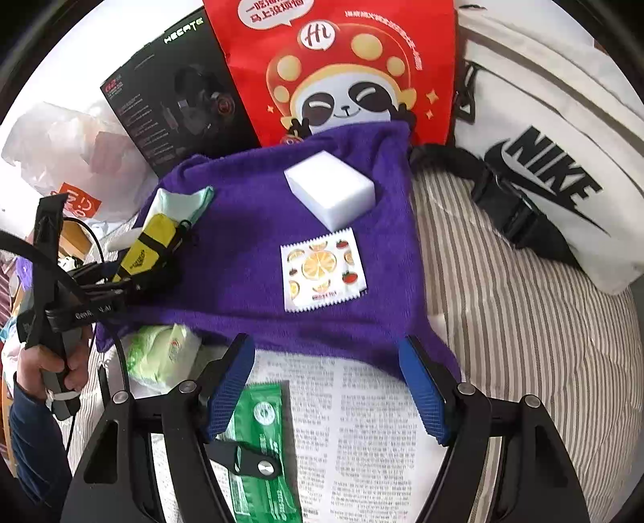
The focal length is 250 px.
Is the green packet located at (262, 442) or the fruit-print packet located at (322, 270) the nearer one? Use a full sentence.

In this photo, of the green packet located at (262, 442) and the fruit-print packet located at (322, 270), the one closer to the camera is the green packet.

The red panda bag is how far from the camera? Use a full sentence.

Seen from the camera, the red panda bag lies at a depth of 17.5 centimetres.

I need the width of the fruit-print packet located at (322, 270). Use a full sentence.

The real width of the fruit-print packet located at (322, 270) is roughly 6.5 centimetres.

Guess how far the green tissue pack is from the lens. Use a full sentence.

In camera coordinates, the green tissue pack has a depth of 14.7 centimetres.

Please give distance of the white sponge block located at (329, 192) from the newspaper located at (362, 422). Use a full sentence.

The actual distance between the white sponge block and the newspaper is close to 17.6 centimetres.

